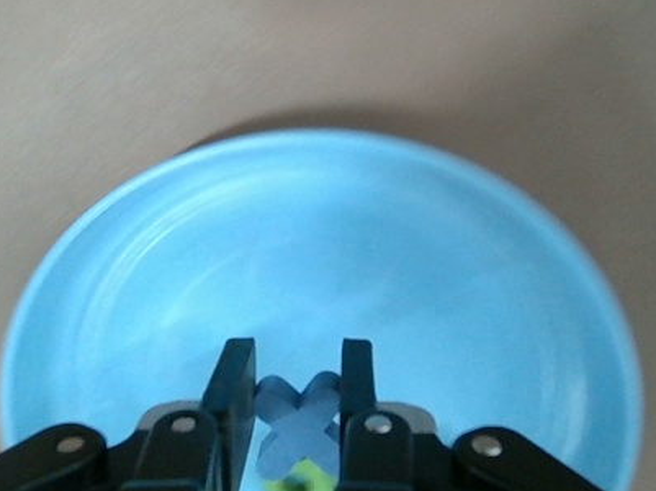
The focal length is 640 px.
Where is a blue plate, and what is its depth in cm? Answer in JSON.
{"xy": [300, 241], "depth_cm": 20.5}
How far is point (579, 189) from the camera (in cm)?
20.2
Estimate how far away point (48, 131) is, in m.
0.203
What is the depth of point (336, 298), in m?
0.209
